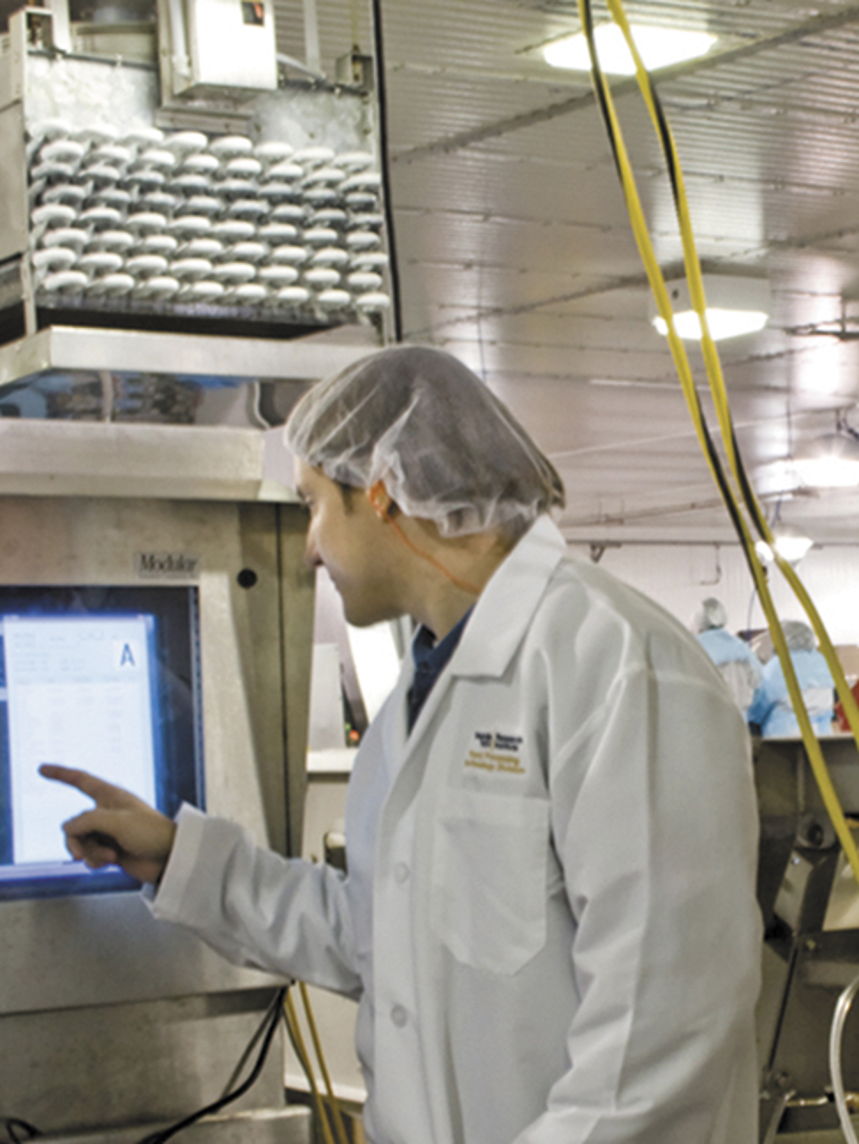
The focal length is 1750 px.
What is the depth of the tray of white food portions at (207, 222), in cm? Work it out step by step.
Opposite edges: (29, 213), (382, 231)
Physical span ≈ 35.0 cm
Span in pixels = √((382 - 29)² + (231 - 213)²) = 353 px
Distance from the camera = focal length × physical span / span in pixels = 1750 × 35.0 / 353 = 173.5 cm
